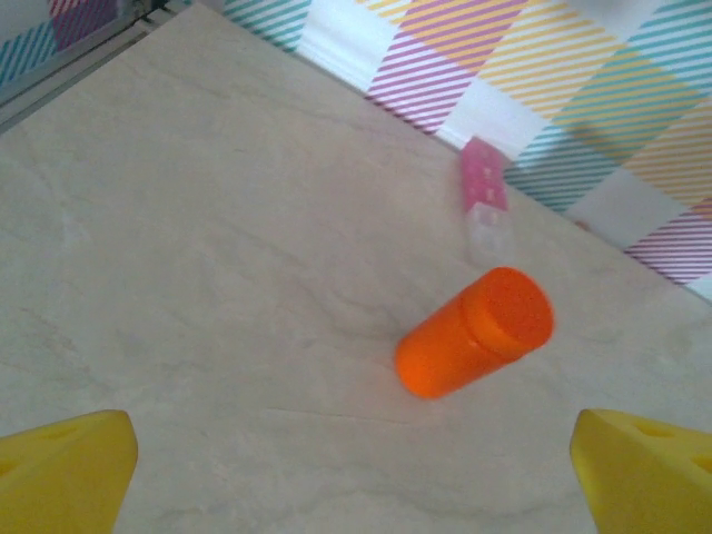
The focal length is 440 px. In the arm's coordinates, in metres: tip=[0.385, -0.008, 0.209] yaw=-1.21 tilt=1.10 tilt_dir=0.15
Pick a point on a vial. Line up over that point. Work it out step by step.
Vial: pixel (473, 334)
Going straight down, the gripper lands at: (218, 513)
Offset right in the image ~ 0.113 m
Offset up in the image ~ 0.085 m
Image right, in the arm's axes = (cos(yaw), sin(yaw)) = (cos(-1.21), sin(-1.21)) = (0.353, -0.936)
Image up, in the arm's axes = (-sin(yaw), cos(yaw)) = (0.936, 0.353)
Move = offset right * image right + offset up * image up = 0.113 * (0.353, -0.936) + 0.085 * (0.936, 0.353) = (0.119, -0.076) m
New position = tip + move = (0.385, -0.008) + (0.119, -0.076) = (0.504, -0.084) m
Length of the move = sqrt(0.119**2 + (-0.076)**2) = 0.141 m
Lined up already (within 0.02 m)? 0.141 >= 0.02, so no
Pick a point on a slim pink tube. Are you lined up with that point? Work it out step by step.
Slim pink tube: pixel (484, 189)
Going straight down, the gripper lands at: (218, 513)
Offset right in the image ~ 0.205 m
Offset up in the image ~ 0.283 m
Image right, in the arm's axes = (cos(yaw), sin(yaw)) = (cos(-1.21), sin(-1.21)) = (0.353, -0.936)
Image up, in the arm's axes = (-sin(yaw), cos(yaw)) = (0.936, 0.353)
Move = offset right * image right + offset up * image up = 0.205 * (0.353, -0.936) + 0.283 * (0.936, 0.353) = (0.337, -0.092) m
New position = tip + move = (0.385, -0.008) + (0.337, -0.092) = (0.722, -0.100) m
Length of the move = sqrt(0.337**2 + (-0.092)**2) = 0.349 m
Lined up (within 0.02 m)? 0.349 >= 0.02, so no
